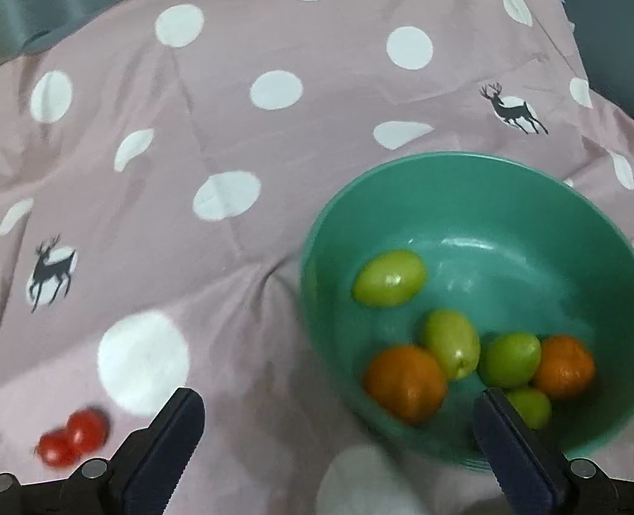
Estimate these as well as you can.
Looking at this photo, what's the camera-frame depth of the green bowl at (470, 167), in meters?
Estimated at 0.24m.
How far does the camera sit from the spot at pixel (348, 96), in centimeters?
45cm or so.
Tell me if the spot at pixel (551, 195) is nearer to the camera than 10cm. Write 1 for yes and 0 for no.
0
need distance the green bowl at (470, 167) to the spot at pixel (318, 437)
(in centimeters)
My estimate is 20cm.
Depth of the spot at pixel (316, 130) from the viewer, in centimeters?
I'd estimate 41cm.
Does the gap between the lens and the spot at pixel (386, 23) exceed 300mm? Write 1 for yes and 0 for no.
1
